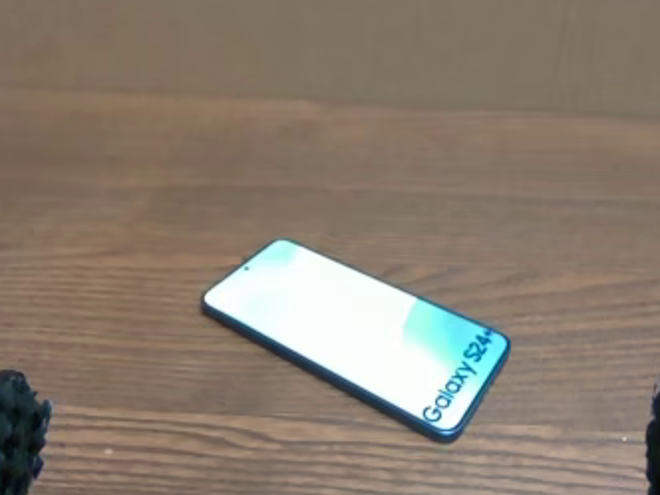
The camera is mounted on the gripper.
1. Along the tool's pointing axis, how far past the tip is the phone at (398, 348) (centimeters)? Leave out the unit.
18.7
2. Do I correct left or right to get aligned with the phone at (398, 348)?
right
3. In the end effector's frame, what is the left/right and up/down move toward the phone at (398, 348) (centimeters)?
right by 2.3 / down by 15.1
